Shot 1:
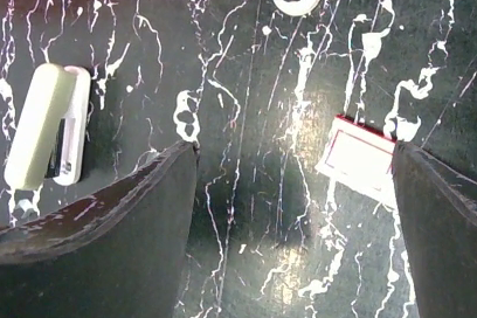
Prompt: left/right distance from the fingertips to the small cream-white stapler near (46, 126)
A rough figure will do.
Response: 20cm to the left

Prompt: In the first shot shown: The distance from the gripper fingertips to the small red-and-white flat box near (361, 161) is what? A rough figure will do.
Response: around 16cm

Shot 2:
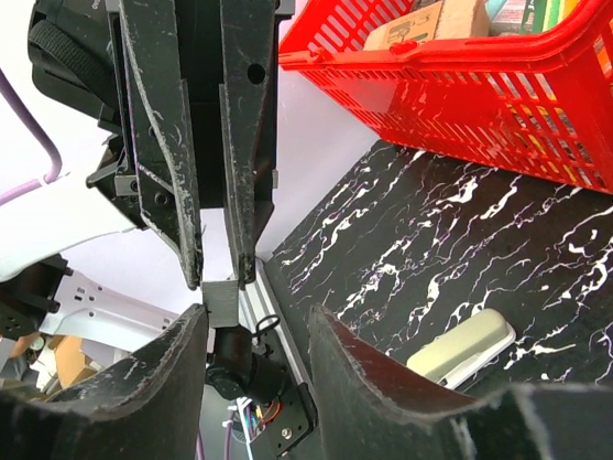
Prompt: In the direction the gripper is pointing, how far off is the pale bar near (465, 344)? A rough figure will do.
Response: around 12cm

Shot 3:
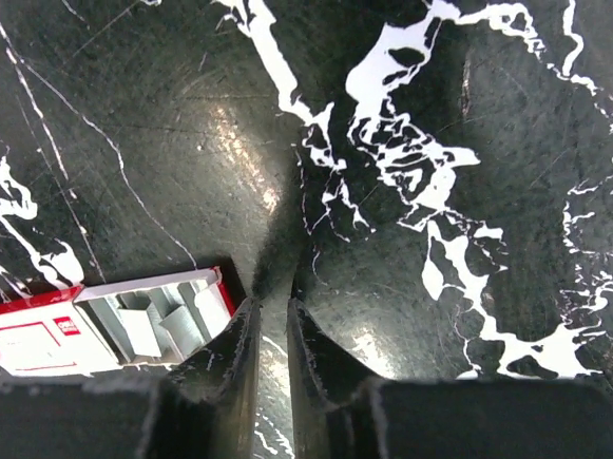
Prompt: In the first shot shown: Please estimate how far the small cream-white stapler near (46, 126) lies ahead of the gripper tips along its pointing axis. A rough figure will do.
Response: around 14cm

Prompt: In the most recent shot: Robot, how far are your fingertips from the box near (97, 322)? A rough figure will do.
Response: around 7cm

